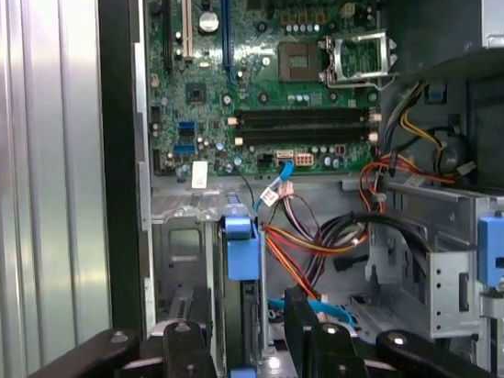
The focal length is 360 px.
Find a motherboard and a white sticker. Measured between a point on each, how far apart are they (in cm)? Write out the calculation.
Motherboard: at (239, 27), depth ≈ 38.1 cm
White sticker: at (200, 166), depth ≈ 33.0 cm
Offset in the image plane ≈ 15.1 cm
Depth offset = 38.1 - 33.0 = 5.1 cm
Distance = √(offset in the image plane² + depth offset²) = √(15.1² + 5.1²) = 15.9 cm
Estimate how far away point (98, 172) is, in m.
0.400
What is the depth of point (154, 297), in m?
0.239
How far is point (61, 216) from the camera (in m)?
0.400
